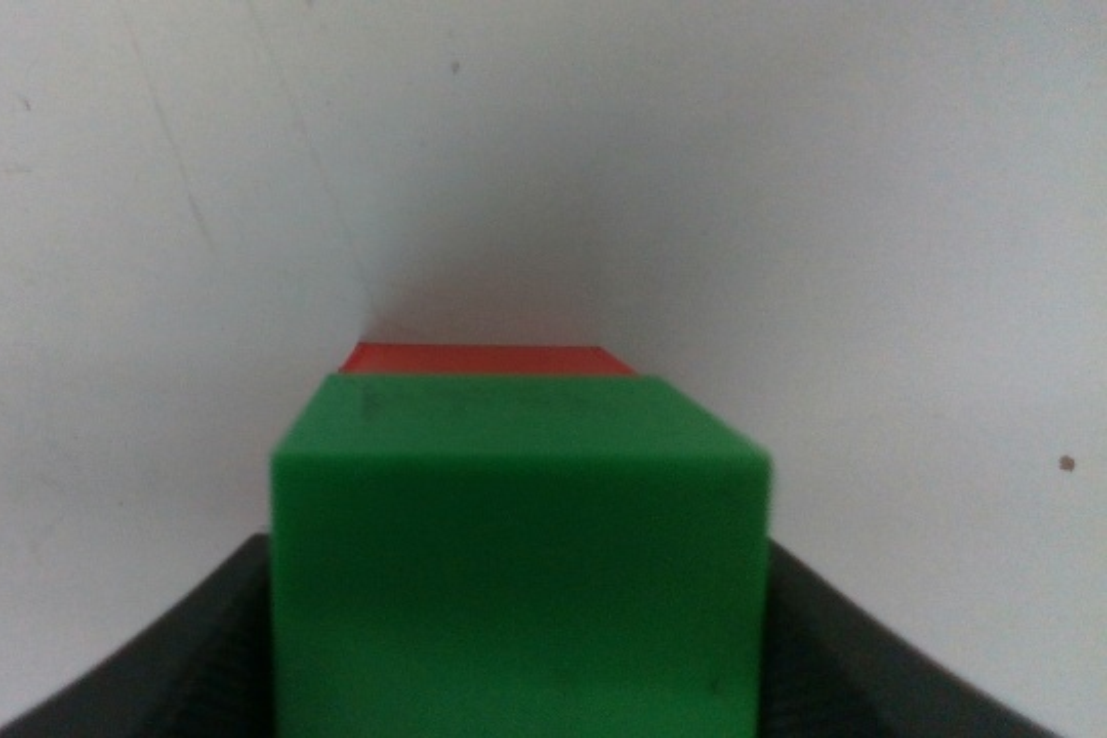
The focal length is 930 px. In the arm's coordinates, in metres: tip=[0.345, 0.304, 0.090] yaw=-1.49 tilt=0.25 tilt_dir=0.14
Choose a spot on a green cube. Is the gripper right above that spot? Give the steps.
Green cube: at (521, 513)
Spot straight below the gripper: (503, 614)
Error right in the picture ≈ 0.001 m
Error up in the picture ≈ 0.019 m
Picture right, in the arm's axes = (cos(yaw), sin(yaw)) = (cos(-1.49), sin(-1.49)) = (0.081, -0.997)
Picture up, in the arm's axes = (-sin(yaw), cos(yaw)) = (0.997, 0.081)
Move = error right × picture right + error up × picture up = 0.001 × (0.081, -0.997) + 0.019 × (0.997, 0.081) = (0.019, 0.001) m
New position = tip + move = (0.345, 0.304) + (0.019, 0.001) = (0.364, 0.305) m
Length of the move = √(0.019² + 0.001²) = 0.019 m
Lined up (within 0.02 m)? 0.019 < 0.02, so yes
